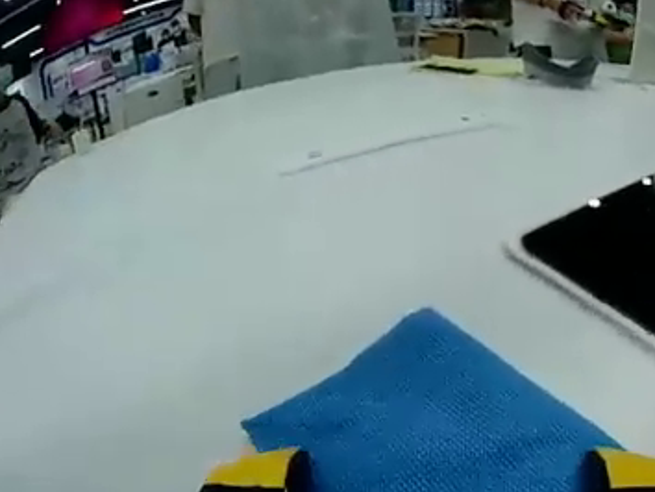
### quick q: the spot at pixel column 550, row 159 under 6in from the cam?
No

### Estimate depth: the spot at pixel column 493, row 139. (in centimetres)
Depth: 37.3cm.

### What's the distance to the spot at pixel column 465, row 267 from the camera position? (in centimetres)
Depth: 20.3cm.

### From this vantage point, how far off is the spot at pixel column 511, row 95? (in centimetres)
Somewhere near 56.1cm.

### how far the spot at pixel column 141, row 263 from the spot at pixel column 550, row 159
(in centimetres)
Close to 36.0cm.

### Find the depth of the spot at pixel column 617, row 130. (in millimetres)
I'd estimate 395mm.

